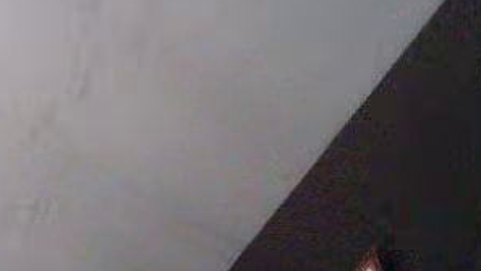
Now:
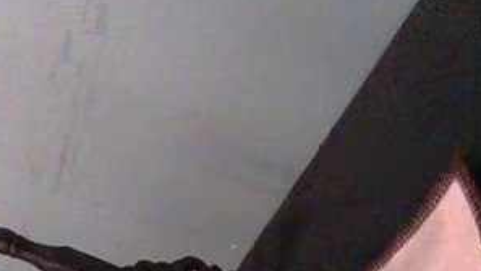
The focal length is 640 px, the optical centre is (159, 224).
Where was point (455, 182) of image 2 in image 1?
[370, 270]
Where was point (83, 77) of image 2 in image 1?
[63, 138]
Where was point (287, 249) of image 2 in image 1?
out of view
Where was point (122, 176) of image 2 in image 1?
[88, 229]
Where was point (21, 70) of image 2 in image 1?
[7, 126]
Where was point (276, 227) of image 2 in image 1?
out of view
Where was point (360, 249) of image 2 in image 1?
out of view
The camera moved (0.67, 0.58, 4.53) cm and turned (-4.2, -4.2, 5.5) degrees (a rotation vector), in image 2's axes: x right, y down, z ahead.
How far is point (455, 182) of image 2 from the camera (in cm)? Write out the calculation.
Same point in image 1: (370, 270)
Lens distortion: small
Corrected for the turn = (370, 270) rotated by (4.2, 4.2, -5.5) degrees = (424, 200)
Shift in x = 424 - 455 = -31 px
Pixels from centre = 424 - 159 = 265 px
Depth = (focal length * move right - pixels from centre * move ahead) / shift = (640 * 0.67 - 265 * 4.53) / (-31) = (428.8 - 1200.45) / (-31) = -771.65 / (-31) = 24.9 cm
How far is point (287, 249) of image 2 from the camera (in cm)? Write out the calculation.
Same point in image 1: out of view, so can't triangulate
Depth ≈ 42.3 cm
